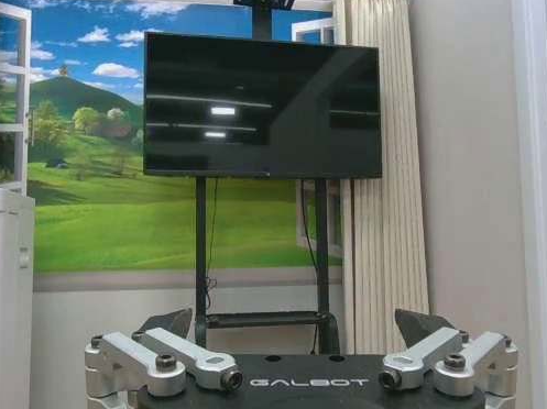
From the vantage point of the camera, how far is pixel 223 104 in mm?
1693

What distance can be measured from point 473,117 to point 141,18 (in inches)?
57.78

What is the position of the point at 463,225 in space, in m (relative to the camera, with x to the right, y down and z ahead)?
(0.729, 0.083, 1.641)

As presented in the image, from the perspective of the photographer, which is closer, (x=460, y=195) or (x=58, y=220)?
(x=460, y=195)

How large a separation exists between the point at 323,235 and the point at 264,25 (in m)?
0.98

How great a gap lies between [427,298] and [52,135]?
175.1 cm

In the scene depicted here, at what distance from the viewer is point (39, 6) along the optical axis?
6.194ft

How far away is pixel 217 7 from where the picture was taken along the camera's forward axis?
2.00 m

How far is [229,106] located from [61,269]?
0.98 meters

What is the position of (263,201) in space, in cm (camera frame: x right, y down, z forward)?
(-4.5, -1.1, 192.8)

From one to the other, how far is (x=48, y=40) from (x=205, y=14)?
689mm

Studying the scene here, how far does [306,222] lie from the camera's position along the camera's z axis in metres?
1.94

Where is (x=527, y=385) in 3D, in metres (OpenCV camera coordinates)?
(0.789, 0.563, 1.307)

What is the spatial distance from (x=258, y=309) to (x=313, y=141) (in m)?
0.77

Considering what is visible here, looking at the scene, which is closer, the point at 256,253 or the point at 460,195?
the point at 460,195

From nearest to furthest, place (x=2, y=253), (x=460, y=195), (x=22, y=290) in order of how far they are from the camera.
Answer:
1. (x=2, y=253)
2. (x=22, y=290)
3. (x=460, y=195)

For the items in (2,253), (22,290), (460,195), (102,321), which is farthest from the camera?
(102,321)

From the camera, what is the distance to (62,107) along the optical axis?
1.85 m

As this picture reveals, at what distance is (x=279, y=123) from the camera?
5.648 ft

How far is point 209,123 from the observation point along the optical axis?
1.68 meters

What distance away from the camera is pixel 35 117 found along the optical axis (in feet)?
6.03

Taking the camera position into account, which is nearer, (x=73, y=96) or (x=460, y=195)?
(x=460, y=195)

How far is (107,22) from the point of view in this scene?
1.92m
